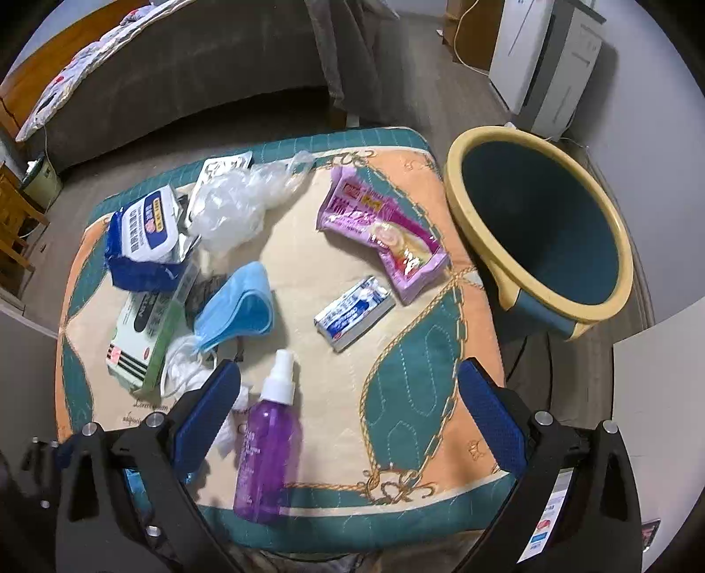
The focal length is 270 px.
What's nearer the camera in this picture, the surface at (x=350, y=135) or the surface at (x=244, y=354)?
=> The surface at (x=244, y=354) is the nearer one.
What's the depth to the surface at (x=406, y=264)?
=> It's roughly 20 centimeters from the lens.
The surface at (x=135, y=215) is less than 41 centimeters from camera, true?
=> yes
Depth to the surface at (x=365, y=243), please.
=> The depth is 21 centimeters.
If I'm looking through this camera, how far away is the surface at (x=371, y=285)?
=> Estimated at 20 centimeters.
